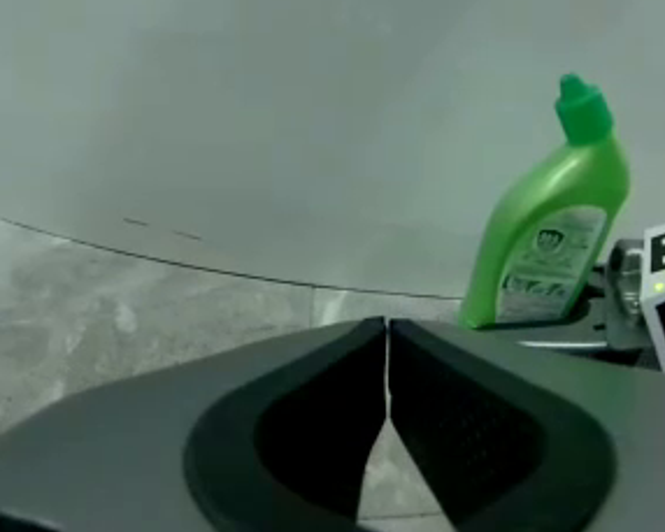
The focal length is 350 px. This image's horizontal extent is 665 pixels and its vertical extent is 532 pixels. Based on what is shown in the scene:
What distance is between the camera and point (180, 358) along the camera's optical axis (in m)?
0.28

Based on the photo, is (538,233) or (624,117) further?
(624,117)

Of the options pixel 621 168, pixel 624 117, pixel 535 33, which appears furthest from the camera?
pixel 624 117

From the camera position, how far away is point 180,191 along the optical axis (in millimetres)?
289

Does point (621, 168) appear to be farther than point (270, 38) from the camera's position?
No

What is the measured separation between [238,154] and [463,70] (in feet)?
0.62

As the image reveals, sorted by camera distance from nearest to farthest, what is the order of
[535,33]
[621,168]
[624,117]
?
1. [621,168]
2. [535,33]
3. [624,117]

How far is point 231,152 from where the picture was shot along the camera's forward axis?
26.6cm

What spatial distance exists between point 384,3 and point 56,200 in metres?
0.35

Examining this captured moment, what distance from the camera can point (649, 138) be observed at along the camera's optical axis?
248mm

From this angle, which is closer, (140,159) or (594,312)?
(594,312)

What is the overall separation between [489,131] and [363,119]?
4.12 inches

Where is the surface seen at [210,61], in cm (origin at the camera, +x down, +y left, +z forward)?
(-14.3, 9.5, 22.3)

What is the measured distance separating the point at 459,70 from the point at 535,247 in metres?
0.14

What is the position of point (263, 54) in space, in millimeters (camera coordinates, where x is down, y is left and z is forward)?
(-147, 54, 219)

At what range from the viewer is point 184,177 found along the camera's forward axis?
0.28 m

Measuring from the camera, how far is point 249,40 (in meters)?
0.21

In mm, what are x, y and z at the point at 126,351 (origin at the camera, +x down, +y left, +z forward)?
(73, 158, 271)

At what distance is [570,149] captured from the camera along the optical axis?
6.81 inches

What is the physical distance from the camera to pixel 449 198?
0.942 ft

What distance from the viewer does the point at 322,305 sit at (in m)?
0.35

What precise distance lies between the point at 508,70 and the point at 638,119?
6.16 inches

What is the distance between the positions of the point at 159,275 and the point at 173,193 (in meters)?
0.08
